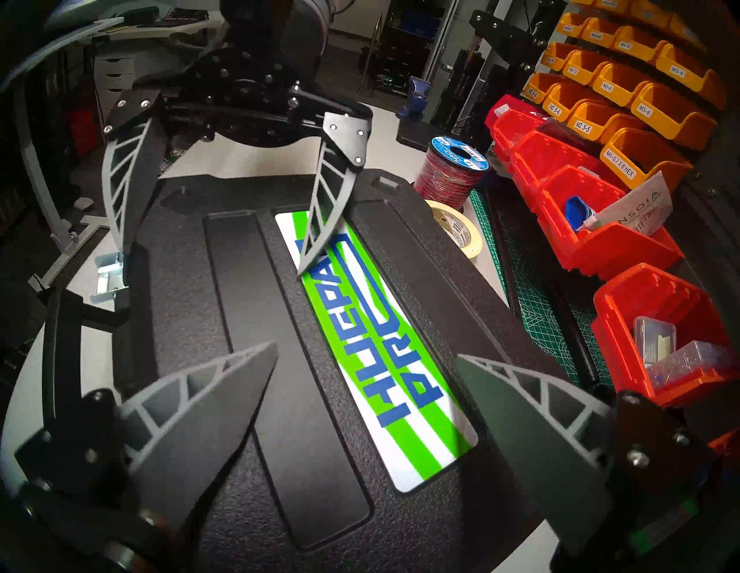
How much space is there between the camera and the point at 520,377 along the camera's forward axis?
8.4 centimetres

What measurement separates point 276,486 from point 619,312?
0.257 meters

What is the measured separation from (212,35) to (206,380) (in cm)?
242.8

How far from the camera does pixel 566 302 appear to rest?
1.153 ft

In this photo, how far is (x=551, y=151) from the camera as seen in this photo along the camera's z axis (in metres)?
0.349

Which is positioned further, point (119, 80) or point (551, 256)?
point (119, 80)

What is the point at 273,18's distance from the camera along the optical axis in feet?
0.381

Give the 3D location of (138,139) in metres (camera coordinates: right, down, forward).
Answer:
(-0.116, -0.074, 0.123)

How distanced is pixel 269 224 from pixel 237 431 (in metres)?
0.112

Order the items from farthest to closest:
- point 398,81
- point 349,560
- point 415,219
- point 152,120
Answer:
point 398,81 > point 415,219 > point 152,120 > point 349,560

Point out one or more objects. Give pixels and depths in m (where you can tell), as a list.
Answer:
- masking-tape roll (460, 227): 0.385 m
- wire spool (453, 163)

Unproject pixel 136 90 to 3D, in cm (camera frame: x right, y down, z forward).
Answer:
(-12.7, -10.8, 12.4)

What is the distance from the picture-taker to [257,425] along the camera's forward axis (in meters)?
0.089

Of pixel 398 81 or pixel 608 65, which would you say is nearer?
pixel 608 65

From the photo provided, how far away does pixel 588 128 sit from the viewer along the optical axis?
345mm

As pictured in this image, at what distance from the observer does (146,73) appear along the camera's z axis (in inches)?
55.27

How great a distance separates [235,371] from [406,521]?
7.4cm

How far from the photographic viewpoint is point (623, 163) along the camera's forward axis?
0.286 meters
